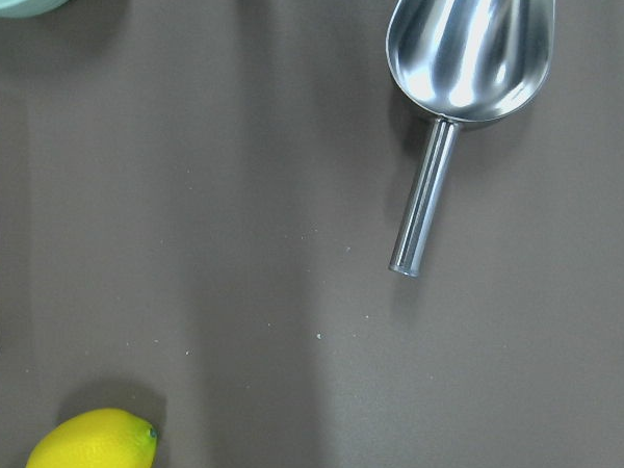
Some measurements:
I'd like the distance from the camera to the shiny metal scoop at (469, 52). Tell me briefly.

Looking through the camera, the shiny metal scoop at (469, 52) is about 304 millimeters away.

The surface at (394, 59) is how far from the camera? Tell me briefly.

Relative to the camera, the surface at (394, 59) sits at a depth of 290 millimeters.

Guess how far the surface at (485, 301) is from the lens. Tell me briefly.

The distance between the lens and the surface at (485, 301) is 330 millimeters.

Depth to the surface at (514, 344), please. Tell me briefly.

The camera sees the surface at (514, 344) at a depth of 329 millimeters.

